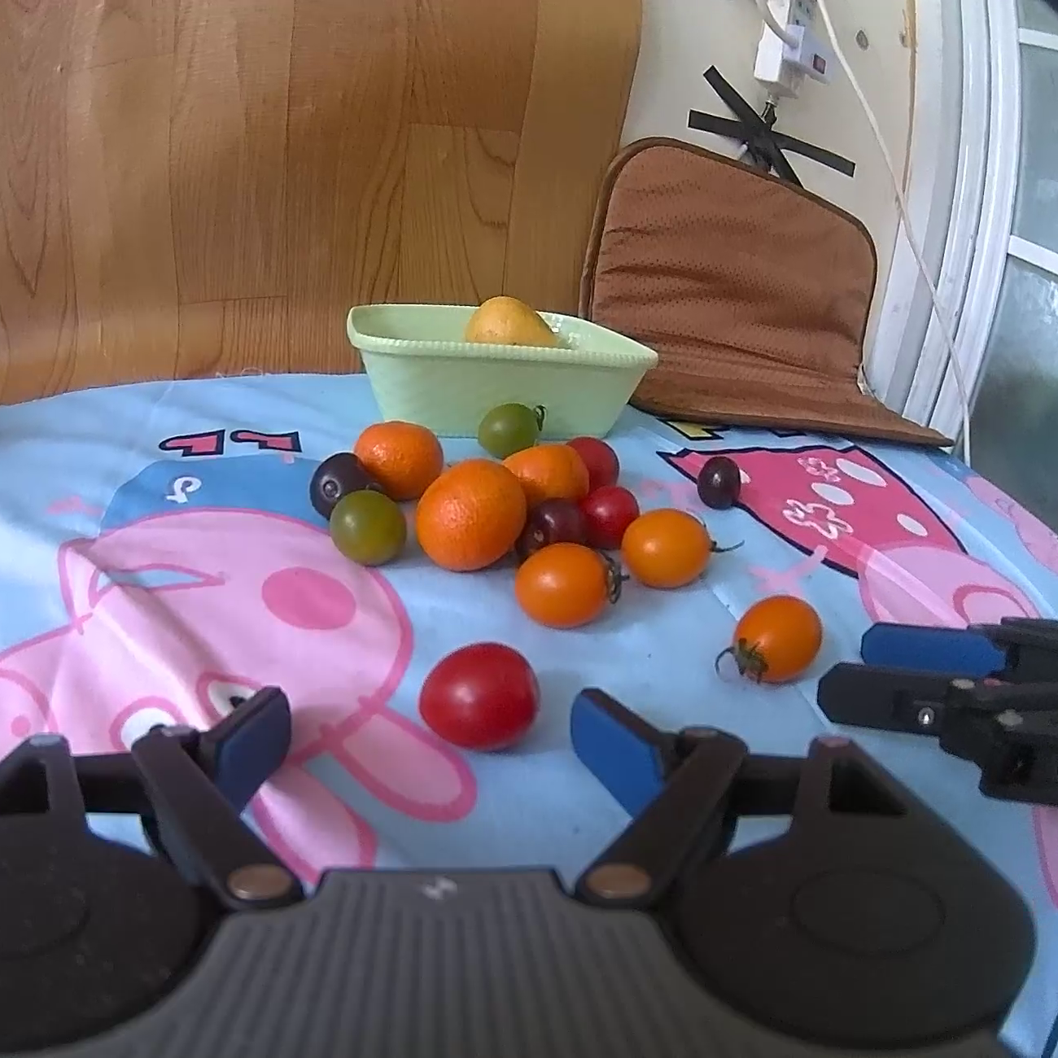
**Question:** is the red tomato at 480,696 over 6.9 cm wide
**Answer:** No.

**Question:** Which one is closer up, the light green bowl or the brown cushion?
**Answer:** light green bowl

**Question:** What's the depth to the red tomato at 480,696? Report lengths in centimeters. Just the number.
**Answer:** 14.2

**Question:** Length of the straight line joining the red tomato at 480,696 and the brown cushion at 742,277? Report lengths in centimeters. Just the number.
**Answer:** 51.7

